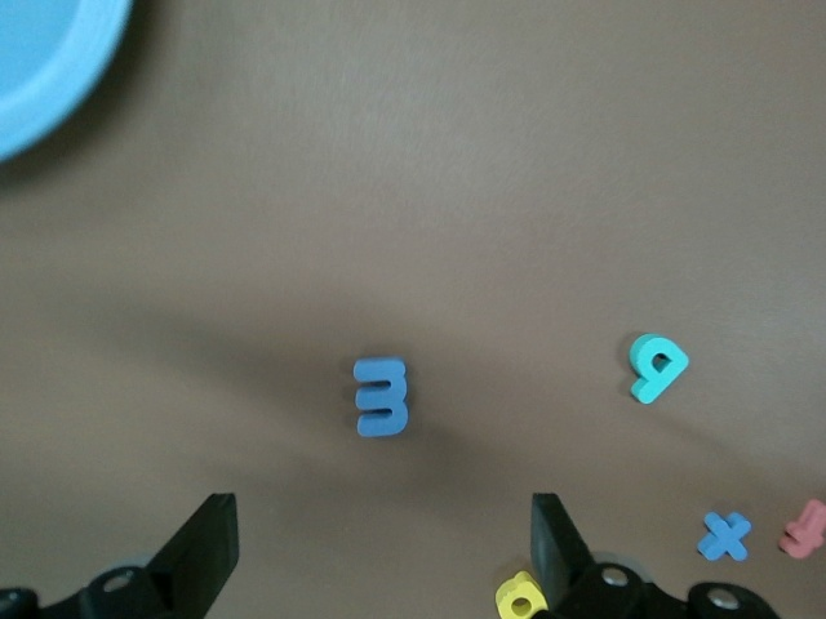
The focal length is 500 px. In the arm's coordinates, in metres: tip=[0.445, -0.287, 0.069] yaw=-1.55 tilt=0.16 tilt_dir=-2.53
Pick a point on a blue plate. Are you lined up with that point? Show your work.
Blue plate: at (58, 44)
Spot straight below the gripper: (381, 417)
Offset right in the image ≈ -0.115 m
Offset up in the image ≈ 0.158 m
Image right, in the arm's axes = (cos(yaw), sin(yaw)) = (cos(-1.55), sin(-1.55)) = (0.021, -1.000)
Image up, in the arm's axes = (-sin(yaw), cos(yaw)) = (1.000, 0.021)
Move = offset right · image right + offset up · image up = -0.115 · (0.021, -1.000) + 0.158 · (1.000, 0.021) = (0.156, 0.118) m
Goal = tip + move = (0.445, -0.287) + (0.156, 0.118) = (0.601, -0.169) m
Length of the move = √(0.156² + 0.118²) = 0.196 m
Lined up (within 0.02 m)? 0.196 ≥ 0.02, so no
